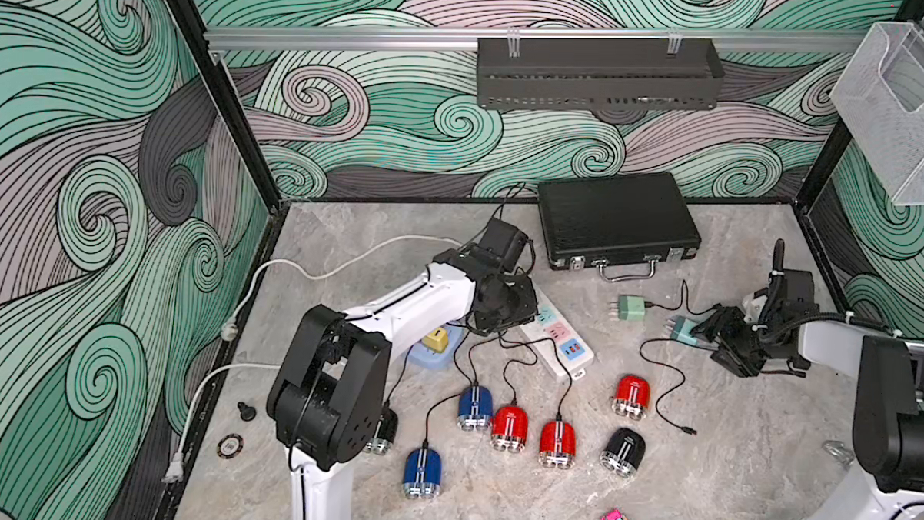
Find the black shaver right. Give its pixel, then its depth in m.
(625, 450), 0.852 m
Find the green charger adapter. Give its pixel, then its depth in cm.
(626, 307), 103.3 cm
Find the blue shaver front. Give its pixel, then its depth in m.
(421, 469), 0.834 m
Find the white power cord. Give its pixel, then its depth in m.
(227, 331), 1.054 m
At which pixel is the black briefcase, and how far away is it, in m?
(649, 212), 1.161 m
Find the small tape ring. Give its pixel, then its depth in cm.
(230, 446), 88.4 cm
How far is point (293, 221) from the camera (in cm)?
120.7
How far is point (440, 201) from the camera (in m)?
1.243
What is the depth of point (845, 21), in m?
0.967
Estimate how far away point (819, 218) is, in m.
1.241
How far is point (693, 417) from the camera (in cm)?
91.9
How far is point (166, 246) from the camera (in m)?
0.907
